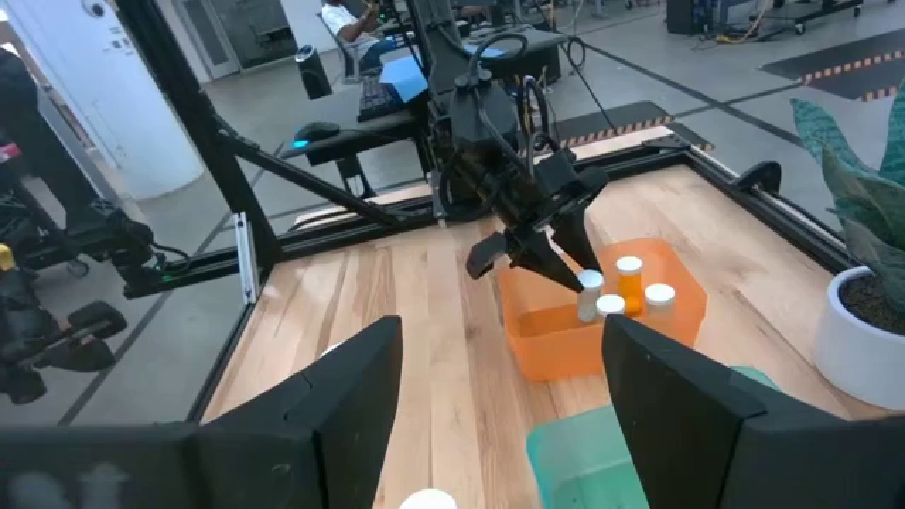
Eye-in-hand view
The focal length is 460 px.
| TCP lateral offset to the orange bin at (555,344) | 3.3 in to the right |
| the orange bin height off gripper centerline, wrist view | 6.9 in down |
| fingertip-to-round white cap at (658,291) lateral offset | 7.1 in to the right |
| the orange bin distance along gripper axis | 11.3 in |
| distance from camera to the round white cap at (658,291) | 17.2 in |
